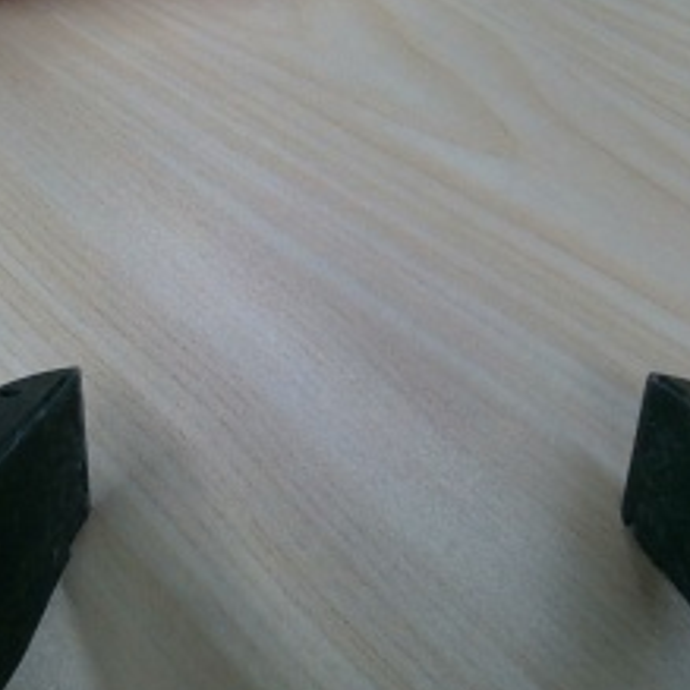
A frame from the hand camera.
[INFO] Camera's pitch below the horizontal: 60°
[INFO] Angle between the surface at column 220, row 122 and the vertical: 90°
